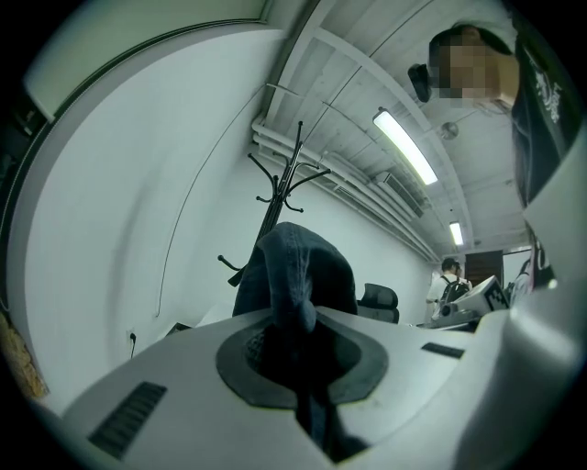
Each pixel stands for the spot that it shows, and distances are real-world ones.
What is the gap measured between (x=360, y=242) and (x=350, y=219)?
0.458m

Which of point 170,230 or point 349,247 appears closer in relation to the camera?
point 170,230

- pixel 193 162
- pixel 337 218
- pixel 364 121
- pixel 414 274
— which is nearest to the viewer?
pixel 193 162

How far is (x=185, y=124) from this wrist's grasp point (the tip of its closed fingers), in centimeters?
86.2

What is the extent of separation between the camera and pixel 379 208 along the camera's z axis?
2249 millimetres

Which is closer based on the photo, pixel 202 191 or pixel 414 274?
pixel 202 191

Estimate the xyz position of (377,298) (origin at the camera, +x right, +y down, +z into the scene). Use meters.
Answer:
(0.634, 0.482, 0.913)

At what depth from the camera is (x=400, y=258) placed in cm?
283.3

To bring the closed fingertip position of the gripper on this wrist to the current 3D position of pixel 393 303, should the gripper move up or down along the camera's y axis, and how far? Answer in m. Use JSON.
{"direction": "down", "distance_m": 0.481}

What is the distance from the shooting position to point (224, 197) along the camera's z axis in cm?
162.9

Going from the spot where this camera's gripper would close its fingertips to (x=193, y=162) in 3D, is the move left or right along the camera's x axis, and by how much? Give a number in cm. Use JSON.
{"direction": "left", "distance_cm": 64.3}

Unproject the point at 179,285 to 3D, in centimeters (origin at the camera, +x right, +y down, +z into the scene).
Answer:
(-114.2, 49.9, 109.9)

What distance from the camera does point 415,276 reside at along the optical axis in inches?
120.60

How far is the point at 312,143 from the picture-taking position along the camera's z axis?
1848mm

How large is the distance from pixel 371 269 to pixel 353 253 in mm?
574

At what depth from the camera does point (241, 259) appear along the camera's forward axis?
1603 mm

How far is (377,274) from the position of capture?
2430 millimetres

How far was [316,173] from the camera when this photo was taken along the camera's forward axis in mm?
2090

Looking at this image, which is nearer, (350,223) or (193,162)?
(193,162)

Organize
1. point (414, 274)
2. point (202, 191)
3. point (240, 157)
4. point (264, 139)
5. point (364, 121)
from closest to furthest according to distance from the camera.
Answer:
point (202, 191), point (364, 121), point (264, 139), point (240, 157), point (414, 274)

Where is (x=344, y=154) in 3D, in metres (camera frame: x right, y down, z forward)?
(0.759, -1.233, 1.863)

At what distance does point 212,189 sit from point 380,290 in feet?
5.850

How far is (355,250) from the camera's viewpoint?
89.99 inches

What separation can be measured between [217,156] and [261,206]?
864 mm

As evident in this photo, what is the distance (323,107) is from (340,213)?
158.4 centimetres

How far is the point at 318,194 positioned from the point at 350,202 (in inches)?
25.68

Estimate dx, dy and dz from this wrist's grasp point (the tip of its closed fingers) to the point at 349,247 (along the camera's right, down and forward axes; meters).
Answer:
(0.933, 0.144, 2.139)
